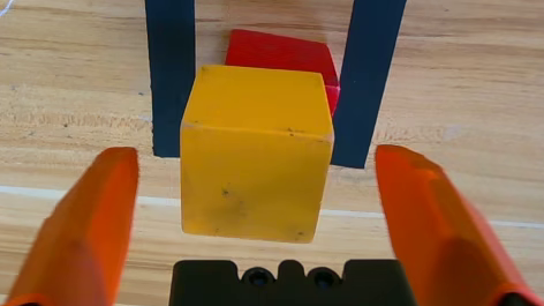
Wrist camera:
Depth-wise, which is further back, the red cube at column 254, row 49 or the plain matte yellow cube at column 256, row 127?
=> The red cube.
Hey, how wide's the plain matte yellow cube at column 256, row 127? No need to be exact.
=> 40 millimetres.
